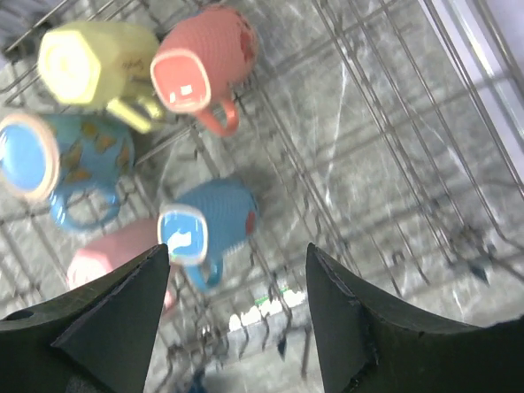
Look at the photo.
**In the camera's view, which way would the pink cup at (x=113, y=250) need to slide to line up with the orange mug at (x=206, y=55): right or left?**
right

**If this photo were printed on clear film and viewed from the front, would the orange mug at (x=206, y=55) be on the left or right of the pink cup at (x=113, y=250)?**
right

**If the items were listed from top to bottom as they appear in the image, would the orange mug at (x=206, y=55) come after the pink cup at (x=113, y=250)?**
no

